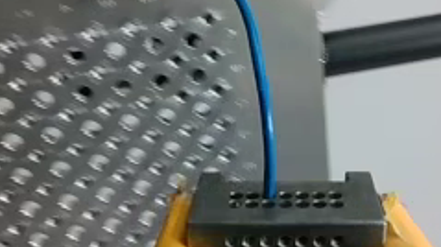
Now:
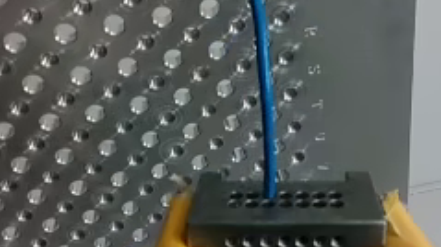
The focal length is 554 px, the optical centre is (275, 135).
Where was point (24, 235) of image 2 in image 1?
out of view
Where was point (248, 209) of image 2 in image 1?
on the gripper
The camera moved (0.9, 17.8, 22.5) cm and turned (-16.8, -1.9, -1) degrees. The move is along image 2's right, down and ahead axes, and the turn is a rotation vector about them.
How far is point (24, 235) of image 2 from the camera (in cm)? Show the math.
Same point in image 1: out of view, so can't triangulate
Depth ≈ 28.5 cm
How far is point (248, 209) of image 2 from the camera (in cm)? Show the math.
Same point in image 1: it moves with the camera, so can't triangulate
Depth ≈ 11.8 cm
